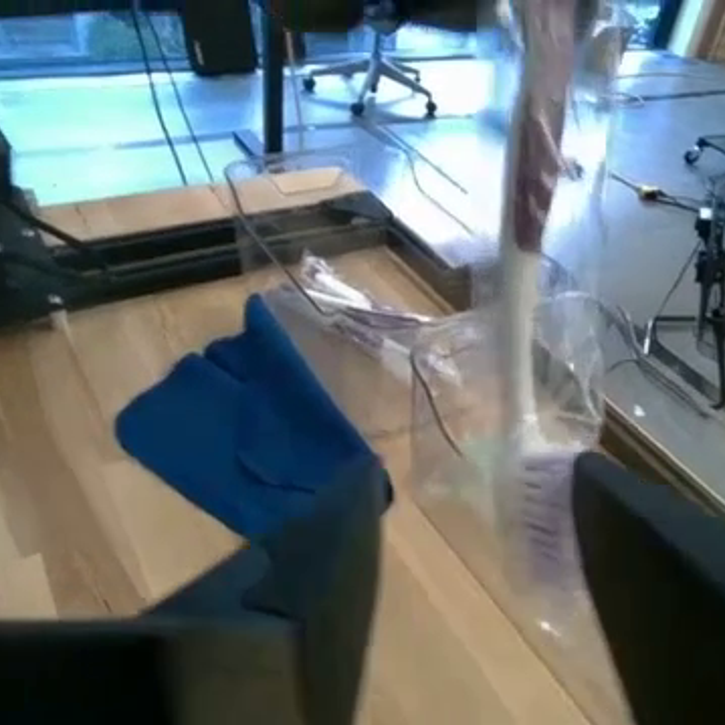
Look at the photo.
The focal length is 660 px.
How much farther forward along the gripper's axis is the blue cloth at (x=239, y=431) than the fingertips? (Unit: cm) -> 30.5
lateral offset of the blue cloth at (x=239, y=431) from the gripper fingers? (Unit: cm) Use signs: + is right. -> -13.8
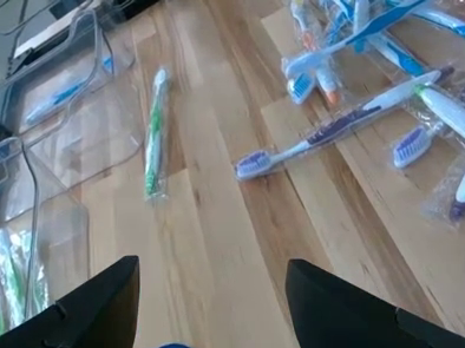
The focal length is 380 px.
How much farther forward along the gripper's axis is the toothbrush at (x=259, y=163) than the fingertips? (Unit: cm) -> 23.7
lateral offset of the toothbrush at (x=259, y=163) from the gripper fingers? (Unit: cm) Positive means right. -> 5.7
